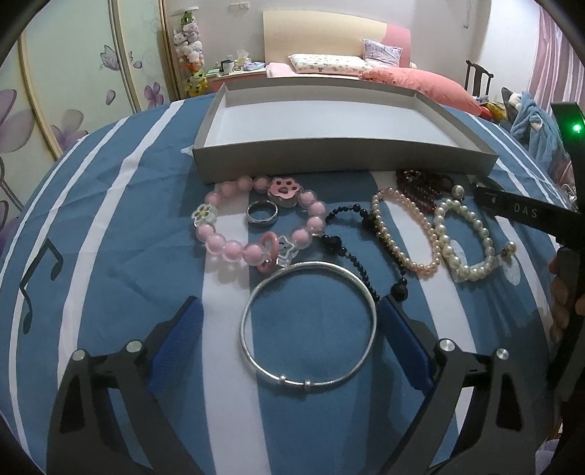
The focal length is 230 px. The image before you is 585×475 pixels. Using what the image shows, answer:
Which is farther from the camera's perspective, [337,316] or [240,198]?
[240,198]

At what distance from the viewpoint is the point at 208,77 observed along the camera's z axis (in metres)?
1.443

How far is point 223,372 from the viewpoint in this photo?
0.308ft

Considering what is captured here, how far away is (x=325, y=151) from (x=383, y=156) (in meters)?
0.052

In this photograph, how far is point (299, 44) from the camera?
1474 millimetres

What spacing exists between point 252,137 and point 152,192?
11.4cm

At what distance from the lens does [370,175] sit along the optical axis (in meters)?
0.180

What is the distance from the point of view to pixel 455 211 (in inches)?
6.28

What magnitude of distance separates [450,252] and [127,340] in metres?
0.215

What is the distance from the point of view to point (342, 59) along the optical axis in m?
1.437

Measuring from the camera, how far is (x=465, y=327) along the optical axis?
10.3 centimetres

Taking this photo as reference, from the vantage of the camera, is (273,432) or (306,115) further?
(306,115)

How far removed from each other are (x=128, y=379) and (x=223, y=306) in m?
0.070

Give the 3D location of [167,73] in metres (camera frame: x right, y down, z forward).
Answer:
(-1.100, -1.454, 1.381)

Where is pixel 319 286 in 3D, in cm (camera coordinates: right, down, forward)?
(1.5, 2.7, 12.3)

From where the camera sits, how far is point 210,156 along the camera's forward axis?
151mm

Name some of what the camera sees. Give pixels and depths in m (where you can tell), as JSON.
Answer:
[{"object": "black bead string", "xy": [361, 249]}, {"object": "silver bangle", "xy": [309, 322]}, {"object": "shallow grey box", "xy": [344, 162], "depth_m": 0.172}, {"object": "pink bead bracelet", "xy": [256, 223]}]

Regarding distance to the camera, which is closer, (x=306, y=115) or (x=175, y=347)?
(x=175, y=347)
